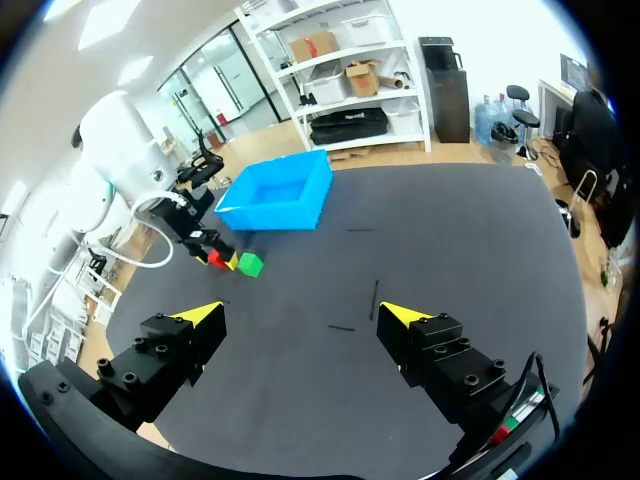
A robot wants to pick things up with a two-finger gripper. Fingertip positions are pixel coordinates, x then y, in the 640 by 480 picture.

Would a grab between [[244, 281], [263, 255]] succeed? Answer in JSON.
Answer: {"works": true}

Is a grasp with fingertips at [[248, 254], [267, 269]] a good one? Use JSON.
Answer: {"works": false, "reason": "blocked"}

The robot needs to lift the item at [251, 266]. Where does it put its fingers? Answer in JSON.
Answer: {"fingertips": [[240, 286], [266, 250]]}

